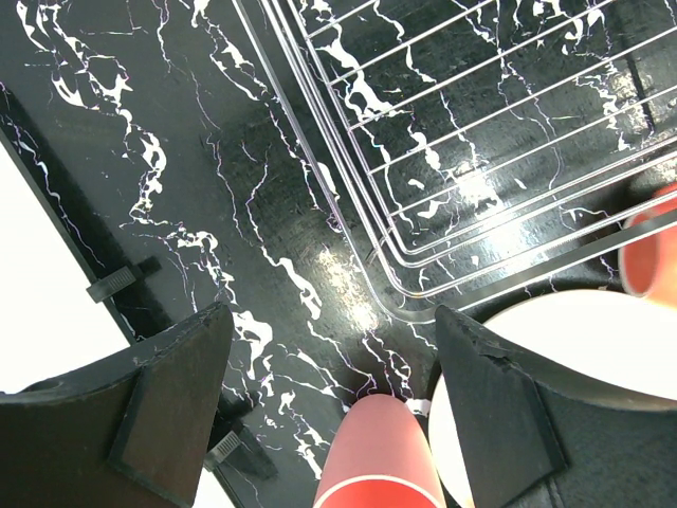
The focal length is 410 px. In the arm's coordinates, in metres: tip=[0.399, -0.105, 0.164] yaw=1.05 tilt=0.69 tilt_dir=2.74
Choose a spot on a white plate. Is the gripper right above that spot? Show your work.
White plate: at (615, 338)
Going straight down, the gripper lands at: (357, 247)
Error right in the image ≈ 0.182 m
Error up in the image ≈ -0.058 m
Image right, in the arm's axes = (cos(yaw), sin(yaw)) = (cos(1.05), sin(1.05)) = (0.498, 0.867)
Image up, in the arm's axes = (-sin(yaw), cos(yaw)) = (-0.867, 0.498)
Move = error right × image right + error up × image up = 0.182 × (0.498, 0.867) + (-0.058) × (-0.867, 0.498) = (0.141, 0.129) m
Target = tip + move = (0.399, -0.105) + (0.141, 0.129) = (0.540, 0.024) m
Distance to move = √(0.141² + 0.129²) = 0.191 m
Lined up (within 0.02 m)? 0.191 ≥ 0.02, so no
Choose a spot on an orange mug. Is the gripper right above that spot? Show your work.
Orange mug: at (647, 259)
Going straight down, the gripper lands at: (357, 247)
Error right in the image ≈ 0.173 m
Error up in the image ≈ 0.005 m, ignoring height (the point only appears below the landing spot because of the viewpoint)
Image right, in the arm's axes = (cos(yaw), sin(yaw)) = (cos(1.05), sin(1.05)) = (0.498, 0.867)
Image up, in the arm's axes = (-sin(yaw), cos(yaw)) = (-0.867, 0.498)
Move = error right × image right + error up × image up = 0.173 × (0.498, 0.867) + 0.005 × (-0.867, 0.498) = (0.082, 0.152) m
Target = tip + move = (0.399, -0.105) + (0.082, 0.152) = (0.481, 0.047) m
Distance to move = √(0.082² + 0.152²) = 0.173 m
Lined up (within 0.02 m)? 0.173 ≥ 0.02, so no
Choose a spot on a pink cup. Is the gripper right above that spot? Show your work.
Pink cup: at (379, 466)
Going straight down, the gripper lands at: (357, 247)
Error right in the image ≈ 0.019 m
Error up in the image ≈ -0.106 m
Image right, in the arm's axes = (cos(yaw), sin(yaw)) = (cos(1.05), sin(1.05)) = (0.498, 0.867)
Image up, in the arm's axes = (-sin(yaw), cos(yaw)) = (-0.867, 0.498)
Move = error right × image right + error up × image up = 0.019 × (0.498, 0.867) + (-0.106) × (-0.867, 0.498) = (0.101, -0.036) m
Target = tip + move = (0.399, -0.105) + (0.101, -0.036) = (0.500, -0.141) m
Distance to move = √(0.101² + (-0.036)²) = 0.107 m
Lined up (within 0.02 m)? 0.107 ≥ 0.02, so no
